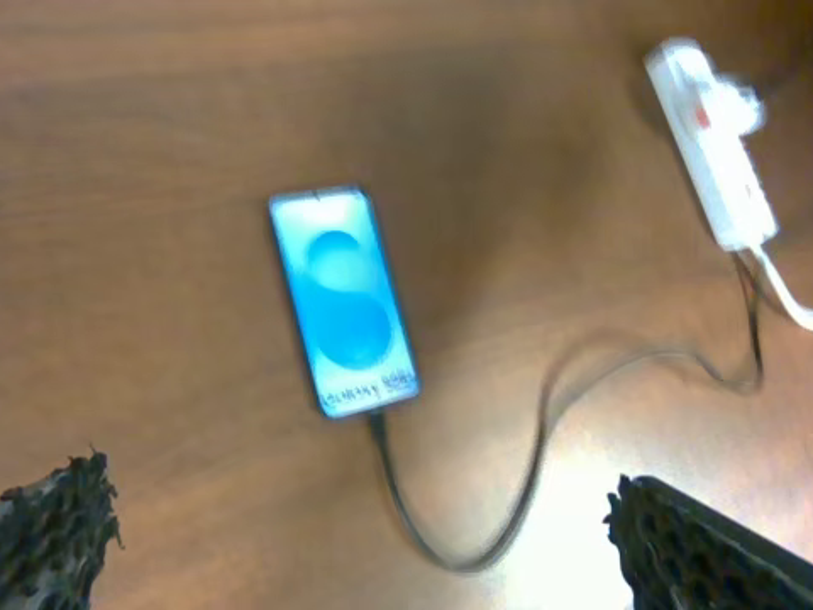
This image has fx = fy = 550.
Question: Euclidean distance, fingertips → the phone at (358, 349)? (in m) Roughly is fine. Digits only.
Answer: 0.29

